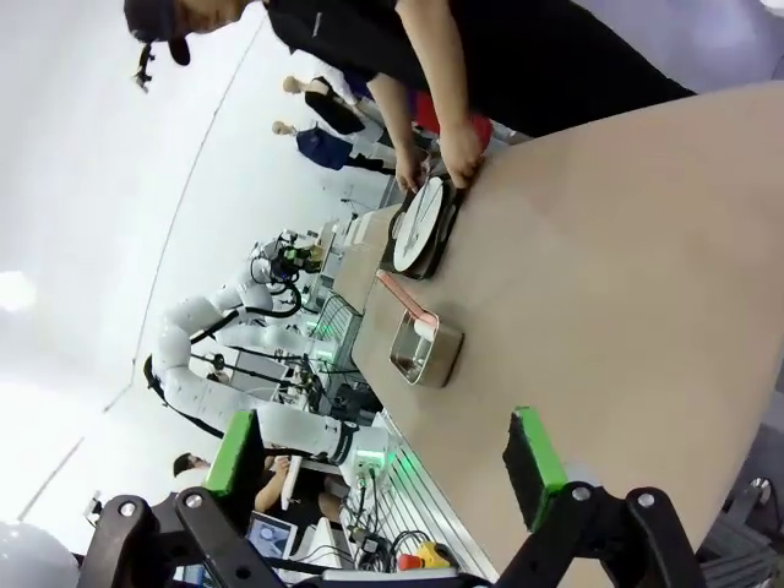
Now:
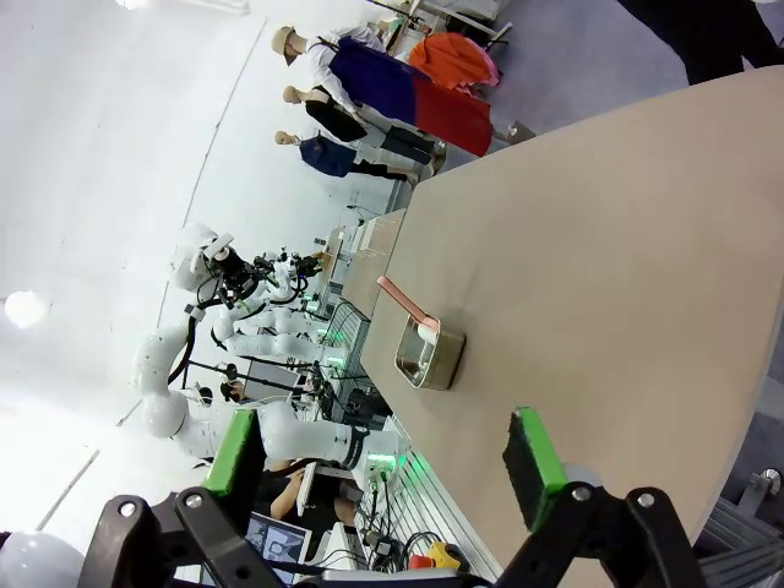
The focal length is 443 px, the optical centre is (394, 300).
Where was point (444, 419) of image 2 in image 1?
[438, 417]
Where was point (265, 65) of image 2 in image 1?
[266, 53]
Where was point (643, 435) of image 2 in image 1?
[646, 439]
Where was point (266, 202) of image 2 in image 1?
[260, 193]
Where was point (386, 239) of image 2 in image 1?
[381, 234]
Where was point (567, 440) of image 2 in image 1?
[567, 442]
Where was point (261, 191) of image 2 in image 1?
[256, 181]
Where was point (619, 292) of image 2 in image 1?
[624, 294]
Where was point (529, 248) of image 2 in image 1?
[532, 247]
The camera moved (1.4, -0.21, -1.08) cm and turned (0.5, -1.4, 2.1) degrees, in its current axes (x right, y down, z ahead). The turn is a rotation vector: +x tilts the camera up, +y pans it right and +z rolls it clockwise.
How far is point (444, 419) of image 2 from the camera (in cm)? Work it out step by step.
In image 1: (438, 417)
Lens distortion: small
With the camera's turn undone = (438, 417) rotated by (-0.5, 1.4, -2.1) degrees = (453, 420)
Disparity in x = 453 − 444 = 9 px, too small to triangulate
Depth ≈ 74.2 cm
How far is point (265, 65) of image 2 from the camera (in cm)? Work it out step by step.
In image 1: (266, 53)
Lens distortion: too large to triangulate
Depth ≈ 433.1 cm
